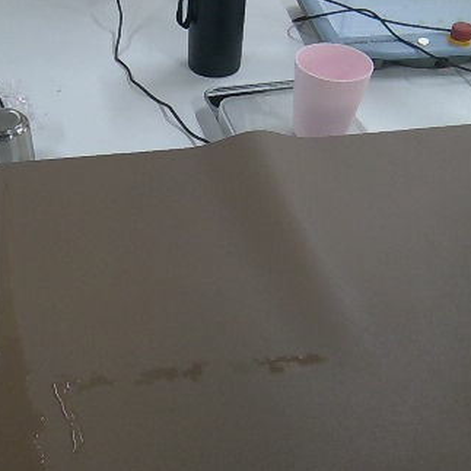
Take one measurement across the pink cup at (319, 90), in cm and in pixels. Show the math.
Actual span ≈ 6.7 cm
Opposite edges: (293, 90), (363, 90)
Apparent span = 363 - 293 = 70 px
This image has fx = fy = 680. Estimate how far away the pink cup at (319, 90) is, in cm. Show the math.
Depth = focal length * actual span / apparent span = 680 * 6.7 / 70 = 65.1 cm
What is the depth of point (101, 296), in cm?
46.1
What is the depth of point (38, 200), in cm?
53.4
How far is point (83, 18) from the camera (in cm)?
100.8
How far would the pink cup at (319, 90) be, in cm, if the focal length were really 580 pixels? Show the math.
Depth = focal length * actual span / apparent span = 580 * 6.7 / 70 = 55.5 cm
